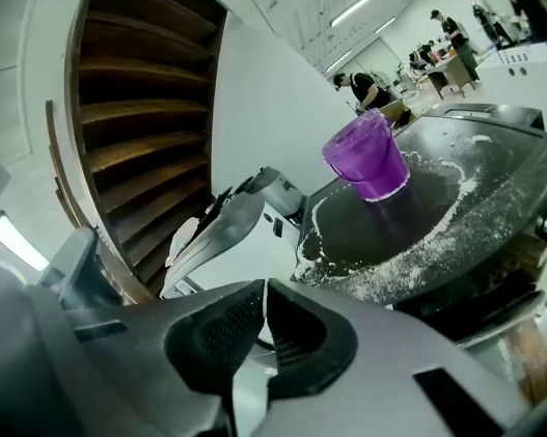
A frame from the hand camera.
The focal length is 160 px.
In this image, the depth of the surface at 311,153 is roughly 149.9cm.
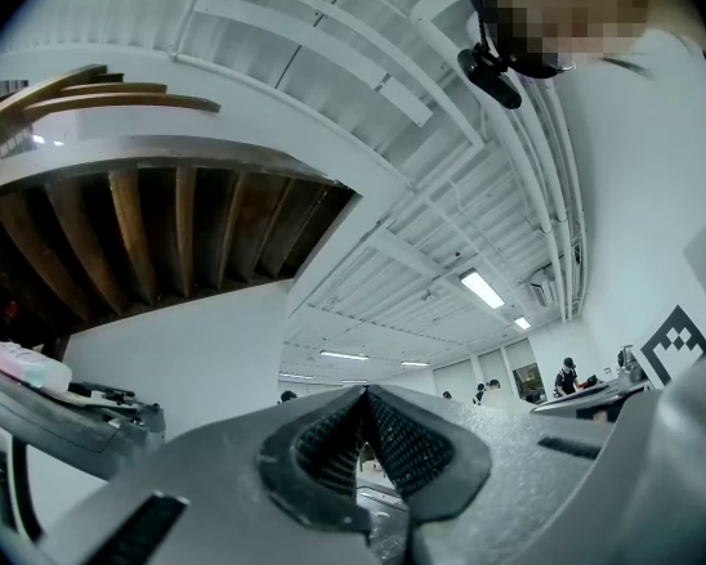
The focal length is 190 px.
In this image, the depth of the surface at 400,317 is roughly 323.0cm.
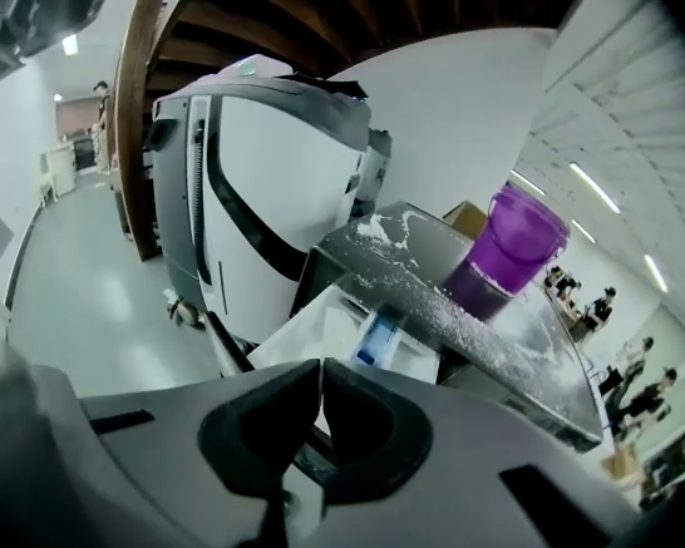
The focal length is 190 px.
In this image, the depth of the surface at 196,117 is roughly 28.3cm.
